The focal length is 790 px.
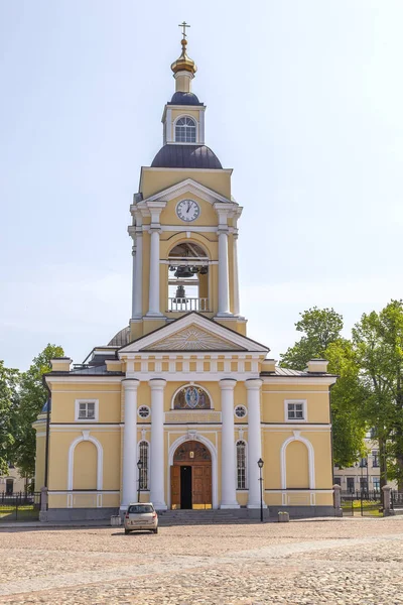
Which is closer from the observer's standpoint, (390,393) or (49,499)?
(49,499)

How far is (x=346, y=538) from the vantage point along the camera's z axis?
2464cm

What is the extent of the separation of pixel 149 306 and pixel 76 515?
11136 millimetres

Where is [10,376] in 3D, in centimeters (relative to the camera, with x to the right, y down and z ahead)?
(-1440, 558, 5969)

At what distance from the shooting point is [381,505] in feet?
151

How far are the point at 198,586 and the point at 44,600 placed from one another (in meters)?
2.77

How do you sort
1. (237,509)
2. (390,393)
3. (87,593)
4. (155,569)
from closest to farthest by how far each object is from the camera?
(87,593)
(155,569)
(237,509)
(390,393)

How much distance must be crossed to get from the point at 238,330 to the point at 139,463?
8.80 m

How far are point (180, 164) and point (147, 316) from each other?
361 inches

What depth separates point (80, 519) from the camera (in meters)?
38.1

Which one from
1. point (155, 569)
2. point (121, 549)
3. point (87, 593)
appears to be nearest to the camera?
point (87, 593)

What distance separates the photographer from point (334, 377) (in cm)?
4106

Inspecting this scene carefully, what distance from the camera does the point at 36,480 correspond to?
54812 millimetres

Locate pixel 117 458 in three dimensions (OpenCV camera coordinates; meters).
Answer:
(-4.16, 7.70, 39.12)

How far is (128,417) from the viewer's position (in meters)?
38.6

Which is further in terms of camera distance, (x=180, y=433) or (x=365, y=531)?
(x=180, y=433)

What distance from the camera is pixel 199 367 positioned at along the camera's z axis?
129ft

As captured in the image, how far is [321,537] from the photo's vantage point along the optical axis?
25.2 metres

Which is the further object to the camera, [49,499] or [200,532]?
[49,499]

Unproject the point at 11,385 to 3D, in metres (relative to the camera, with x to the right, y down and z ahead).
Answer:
(-14.41, 6.30, 60.03)

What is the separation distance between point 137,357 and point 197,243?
309 inches

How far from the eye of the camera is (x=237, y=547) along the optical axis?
21.9 metres

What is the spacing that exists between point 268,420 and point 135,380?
23.5 ft
